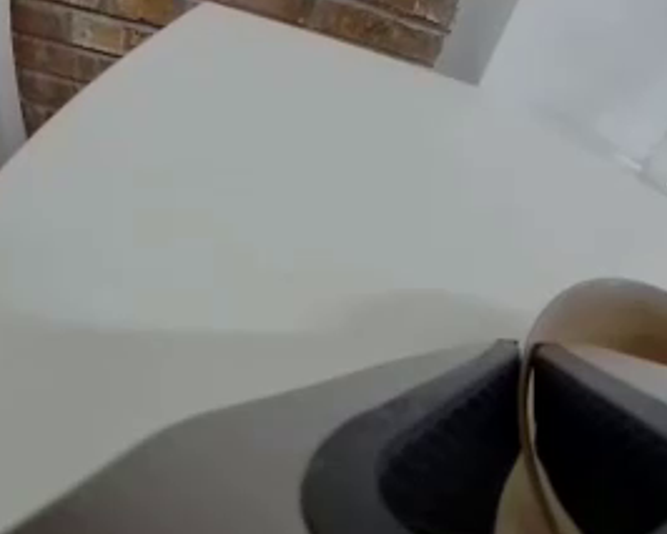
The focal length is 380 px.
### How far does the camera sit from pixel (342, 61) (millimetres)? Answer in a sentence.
The estimated depth of pixel (342, 61) from the camera is 279 mm.

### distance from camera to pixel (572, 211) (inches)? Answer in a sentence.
The estimated depth of pixel (572, 211) from the camera is 8.6 in.

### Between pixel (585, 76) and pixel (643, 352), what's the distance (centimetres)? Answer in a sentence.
The 3D distance between pixel (585, 76) and pixel (643, 352) comes to 30.3 cm.

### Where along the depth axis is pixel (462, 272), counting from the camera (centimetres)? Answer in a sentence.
The depth of pixel (462, 272) is 17.2 cm.

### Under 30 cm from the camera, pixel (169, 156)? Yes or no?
Yes.

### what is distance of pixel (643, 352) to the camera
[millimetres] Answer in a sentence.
The camera is separated from pixel (643, 352) by 117 mm.

